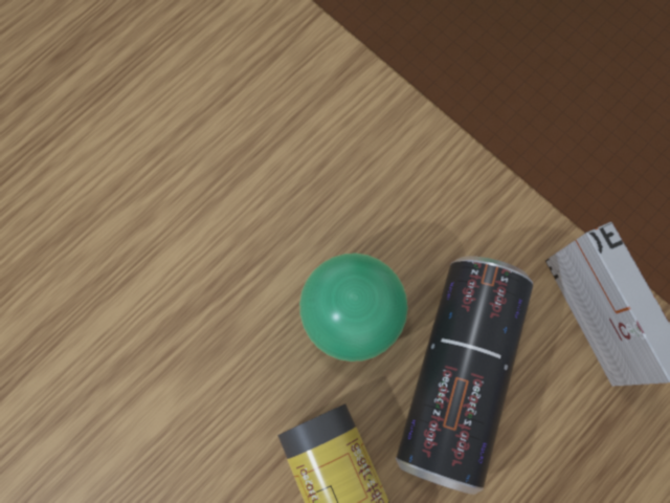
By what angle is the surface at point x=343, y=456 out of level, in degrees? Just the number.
25
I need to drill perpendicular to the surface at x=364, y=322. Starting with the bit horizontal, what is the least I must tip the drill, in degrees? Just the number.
65
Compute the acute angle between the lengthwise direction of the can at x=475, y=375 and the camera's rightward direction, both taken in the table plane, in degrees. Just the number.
72
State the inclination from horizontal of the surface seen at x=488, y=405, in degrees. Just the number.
30
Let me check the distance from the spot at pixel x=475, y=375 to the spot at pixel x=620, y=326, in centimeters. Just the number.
9.1
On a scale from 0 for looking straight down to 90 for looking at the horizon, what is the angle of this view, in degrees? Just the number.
14
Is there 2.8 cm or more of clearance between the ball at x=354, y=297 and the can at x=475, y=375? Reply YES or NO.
NO
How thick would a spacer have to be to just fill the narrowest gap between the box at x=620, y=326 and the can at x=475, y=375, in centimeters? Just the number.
2.7
